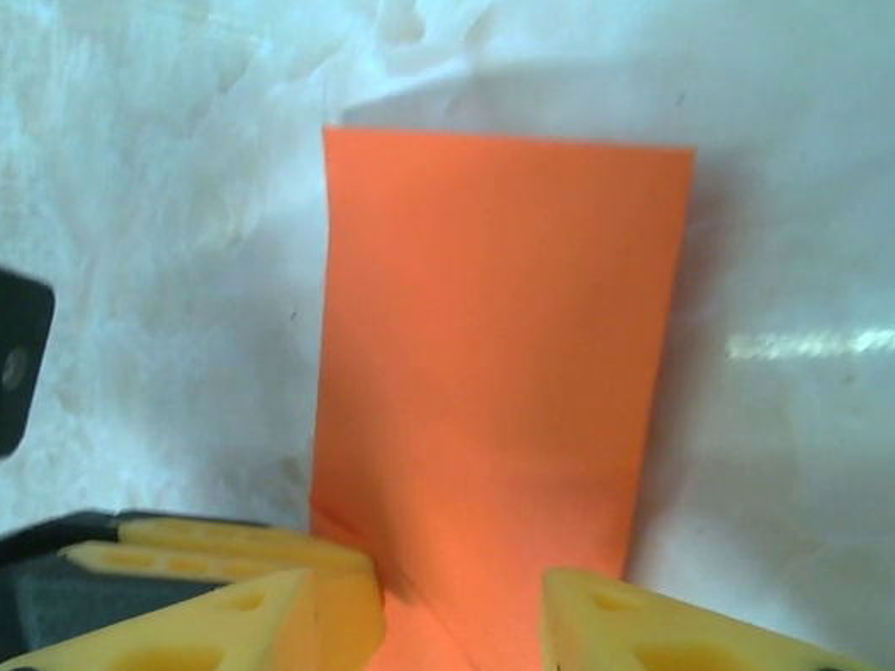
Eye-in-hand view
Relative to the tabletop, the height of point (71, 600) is 2.7 inches.
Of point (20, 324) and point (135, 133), point (135, 133) is lower.
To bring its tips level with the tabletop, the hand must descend 1.5 inches.
